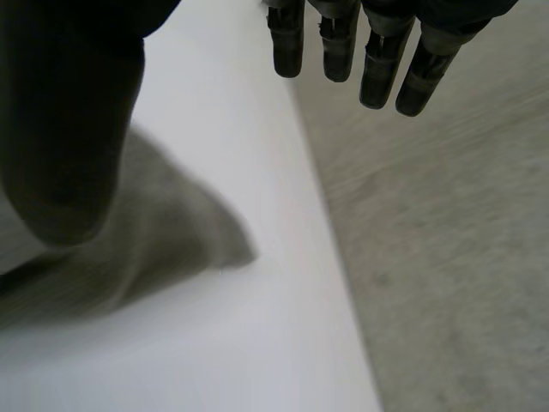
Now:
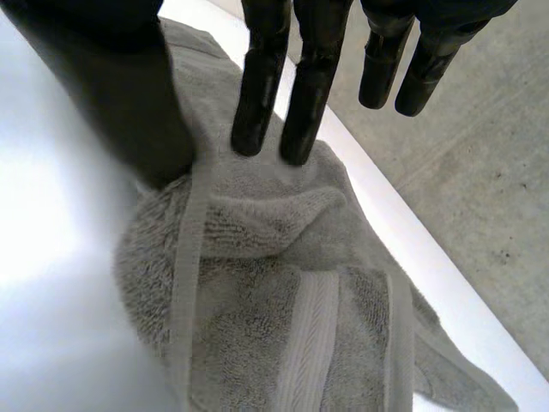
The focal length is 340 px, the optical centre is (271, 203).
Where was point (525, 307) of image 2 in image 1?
[383, 326]
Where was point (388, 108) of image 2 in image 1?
[340, 115]
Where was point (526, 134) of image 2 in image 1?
[438, 181]
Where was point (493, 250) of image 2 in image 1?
[377, 272]
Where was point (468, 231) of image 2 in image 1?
[364, 249]
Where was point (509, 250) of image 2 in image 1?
[388, 276]
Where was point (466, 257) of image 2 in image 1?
[354, 271]
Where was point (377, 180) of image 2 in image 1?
[303, 179]
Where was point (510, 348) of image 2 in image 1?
[356, 356]
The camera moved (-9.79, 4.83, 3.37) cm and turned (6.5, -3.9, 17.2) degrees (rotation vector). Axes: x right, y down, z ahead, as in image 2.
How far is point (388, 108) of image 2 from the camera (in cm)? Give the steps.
Same point in image 1: (340, 115)
Lens distortion: small
Without the rotation = (340, 115) rotated by (-6.5, 3.9, -17.2) degrees = (339, 134)
Shift in x = 339 - 388 = -49 px
Pixels from centre = 339 - 271 = 68 px
Depth = (focal length * move right - pixels from centre * move ahead) / shift = (340 * (-9.79) - 68 * 3.37) / (-49) = (-3328.6 - 229.16) / (-49) = -3557.76 / (-49) = 72.6 cm
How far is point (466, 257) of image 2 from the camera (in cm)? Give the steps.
Same point in image 1: (354, 271)
Lens distortion: small
Without the rotation = (354, 271) rotated by (-6.5, 3.9, -17.2) degrees = (404, 281)
Shift in x = 404 - 466 = -62 px
Pixels from centre = 404 - 271 = 133 px
Depth = (focal length * move right - pixels from centre * move ahead) / shift = (340 * (-9.79) - 133 * 3.37) / (-62) = (-3328.6 - 448.21) / (-62) = -3776.81 / (-62) = 60.9 cm
